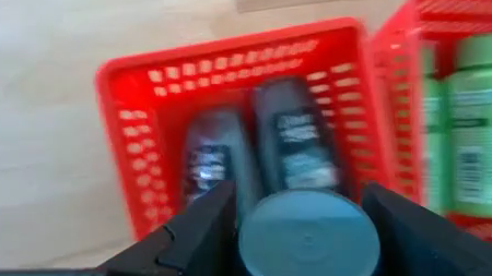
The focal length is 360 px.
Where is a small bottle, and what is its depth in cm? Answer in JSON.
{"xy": [488, 83], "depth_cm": 20.7}
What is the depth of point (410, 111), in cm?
18.4
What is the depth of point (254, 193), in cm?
16.8
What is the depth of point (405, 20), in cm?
18.9
